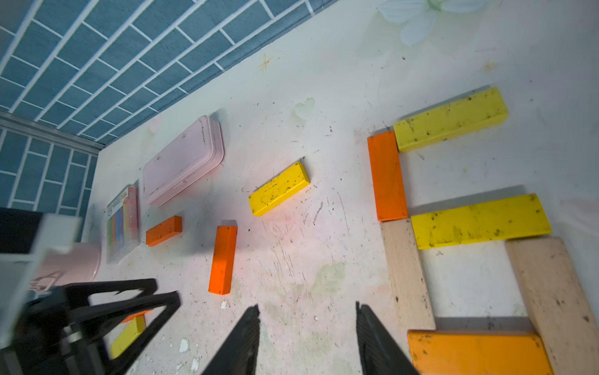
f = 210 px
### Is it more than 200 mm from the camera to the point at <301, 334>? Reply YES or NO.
YES

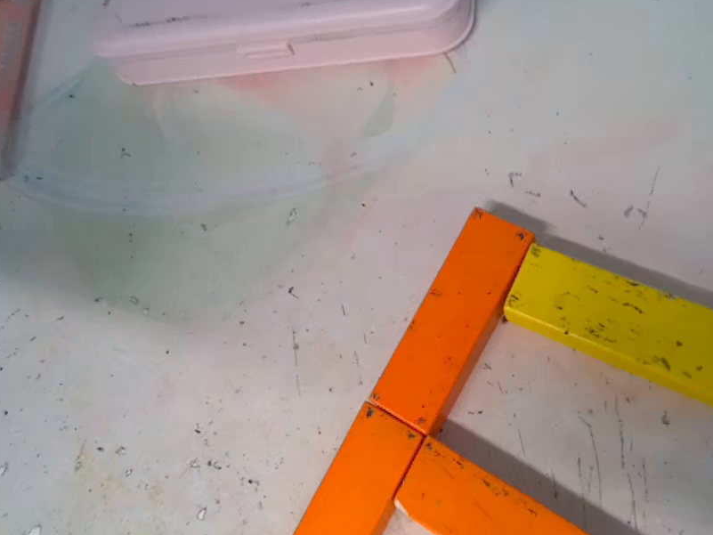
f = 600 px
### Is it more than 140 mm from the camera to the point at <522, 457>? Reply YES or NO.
YES

